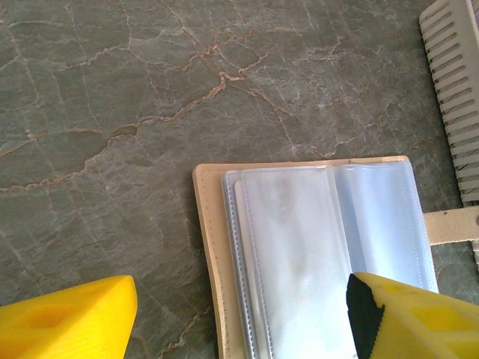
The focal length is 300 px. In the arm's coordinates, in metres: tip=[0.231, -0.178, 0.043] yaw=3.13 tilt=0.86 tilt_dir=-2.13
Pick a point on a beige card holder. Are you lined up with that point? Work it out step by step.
Beige card holder: pixel (456, 224)
Where the gripper would land if lowered vertically: (198, 281)
Error right in the picture ≈ 0.182 m
Error up in the picture ≈ 0.030 m
Picture right, in the arm's axes = (cos(yaw), sin(yaw)) = (cos(3.13), sin(3.13)) = (-1.000, 0.012)
Picture up, in the arm's axes = (-sin(yaw), cos(yaw)) = (-0.012, -1.000)
Move = error right · picture right + error up · picture up = 0.182 · (-1.000, 0.012) + 0.030 · (-0.012, -1.000) = (-0.182, -0.028) m
Target = tip + move = (0.231, -0.178) + (-0.182, -0.028) = (0.049, -0.206) m
Length of the move = √((-0.182)² + (-0.028)²) = 0.184 m
Lined up (within 0.02 m)? 0.184 ≥ 0.02, so no
